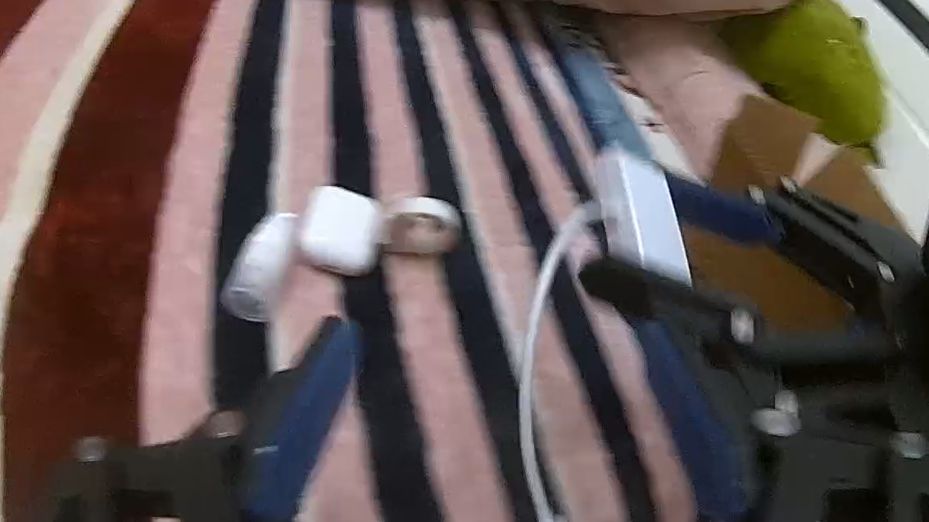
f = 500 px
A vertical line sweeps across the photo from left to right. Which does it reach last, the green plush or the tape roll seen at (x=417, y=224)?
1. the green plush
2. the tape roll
1
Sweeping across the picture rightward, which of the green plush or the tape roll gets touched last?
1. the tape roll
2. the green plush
2
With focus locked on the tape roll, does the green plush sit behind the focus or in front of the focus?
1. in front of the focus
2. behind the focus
2
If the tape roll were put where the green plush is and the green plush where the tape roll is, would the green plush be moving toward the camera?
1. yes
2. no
1
